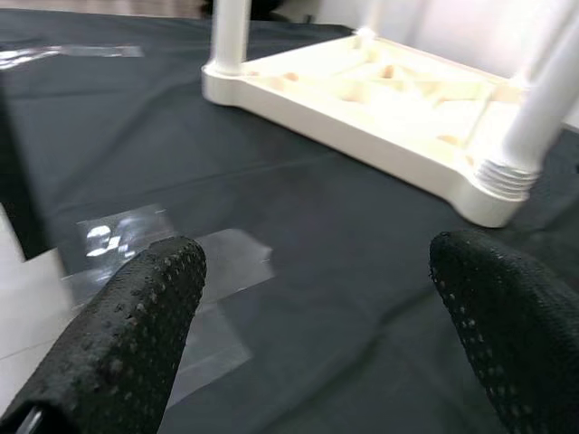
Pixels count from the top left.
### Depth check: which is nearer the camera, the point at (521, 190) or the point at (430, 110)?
The point at (521, 190), it seems.

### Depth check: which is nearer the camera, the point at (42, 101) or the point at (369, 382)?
The point at (369, 382), it seems.

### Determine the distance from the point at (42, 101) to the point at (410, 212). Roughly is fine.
Close to 374 millimeters.

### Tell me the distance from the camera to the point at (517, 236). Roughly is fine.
Close to 324 millimeters.

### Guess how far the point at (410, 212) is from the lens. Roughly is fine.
Maybe 327 millimeters.

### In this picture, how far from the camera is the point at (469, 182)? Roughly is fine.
Roughly 333 millimeters from the viewpoint.

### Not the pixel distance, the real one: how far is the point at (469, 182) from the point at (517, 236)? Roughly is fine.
approx 63 millimeters

